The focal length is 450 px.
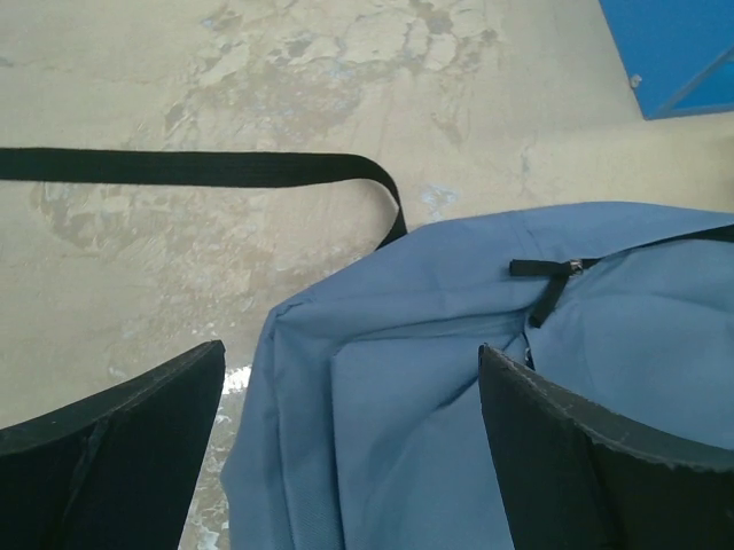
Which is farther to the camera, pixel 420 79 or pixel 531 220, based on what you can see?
pixel 420 79

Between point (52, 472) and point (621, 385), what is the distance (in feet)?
1.052

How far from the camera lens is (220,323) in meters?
0.299

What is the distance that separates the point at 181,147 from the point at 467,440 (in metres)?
0.287

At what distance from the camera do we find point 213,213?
319 millimetres

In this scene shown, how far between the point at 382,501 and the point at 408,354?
0.270 feet

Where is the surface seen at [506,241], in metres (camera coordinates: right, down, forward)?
(0.090, -0.026, 0.305)

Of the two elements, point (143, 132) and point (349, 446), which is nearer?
point (349, 446)

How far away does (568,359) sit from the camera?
0.983 ft

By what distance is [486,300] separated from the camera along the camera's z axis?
0.287 m

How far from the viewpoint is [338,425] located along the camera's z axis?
235 mm

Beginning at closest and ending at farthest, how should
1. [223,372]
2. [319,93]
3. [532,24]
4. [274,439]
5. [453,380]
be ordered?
[223,372] < [274,439] < [453,380] < [319,93] < [532,24]

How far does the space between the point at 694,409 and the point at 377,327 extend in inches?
8.80

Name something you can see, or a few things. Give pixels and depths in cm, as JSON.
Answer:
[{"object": "black strap", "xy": [207, 167], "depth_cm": 32.7}]

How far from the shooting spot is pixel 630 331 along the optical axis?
12.16 inches

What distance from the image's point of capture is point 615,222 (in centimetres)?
30.7

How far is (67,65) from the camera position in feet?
1.104

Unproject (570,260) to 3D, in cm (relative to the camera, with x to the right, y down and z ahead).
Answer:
(13.2, -1.2, 30.0)
